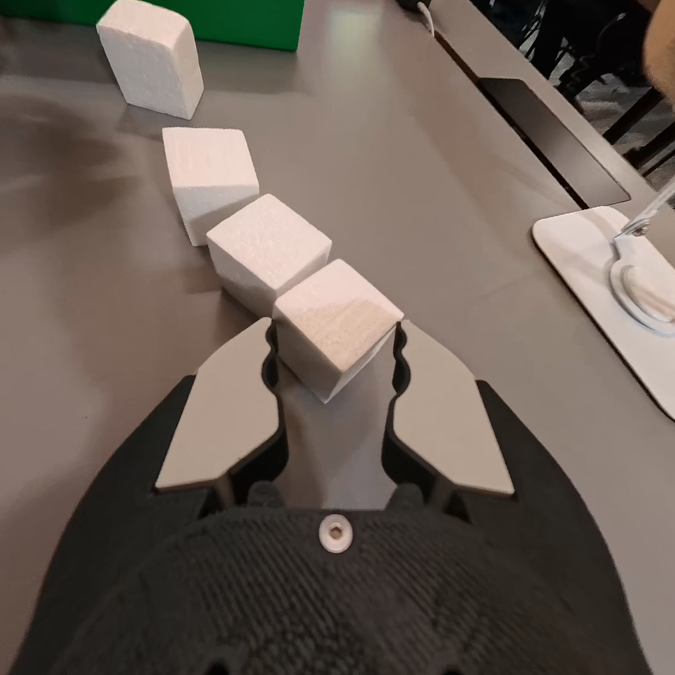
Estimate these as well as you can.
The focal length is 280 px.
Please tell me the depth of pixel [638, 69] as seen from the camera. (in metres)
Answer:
1.49m
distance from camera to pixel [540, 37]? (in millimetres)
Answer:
1573mm
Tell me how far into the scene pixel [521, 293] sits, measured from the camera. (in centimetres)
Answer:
25cm
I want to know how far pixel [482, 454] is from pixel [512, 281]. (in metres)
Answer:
0.24m
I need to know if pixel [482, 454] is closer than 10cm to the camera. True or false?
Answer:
true
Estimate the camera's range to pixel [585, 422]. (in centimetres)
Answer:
21cm
